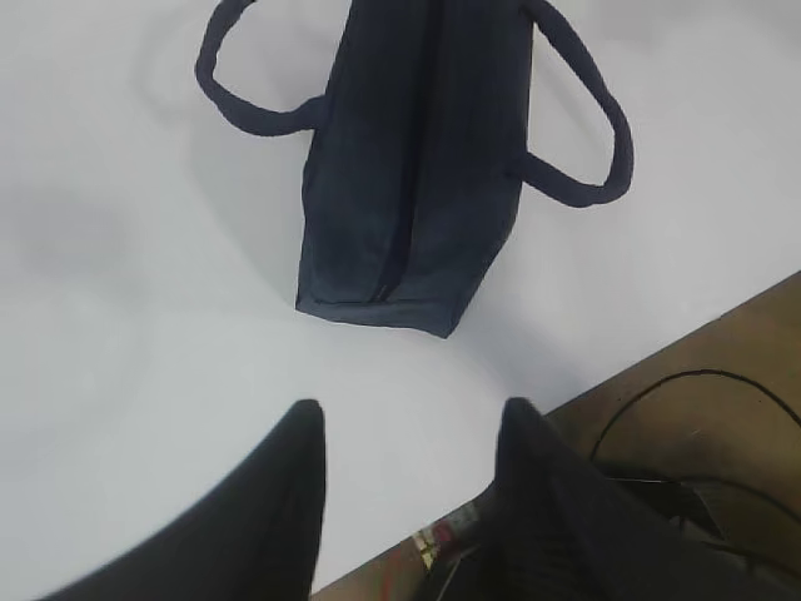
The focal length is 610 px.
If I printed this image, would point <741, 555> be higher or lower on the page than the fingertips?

lower

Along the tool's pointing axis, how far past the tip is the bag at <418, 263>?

approx. 9.4 inches

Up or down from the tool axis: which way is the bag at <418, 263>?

down

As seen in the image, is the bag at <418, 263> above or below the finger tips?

above

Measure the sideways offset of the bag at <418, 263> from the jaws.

right 0.3 inches

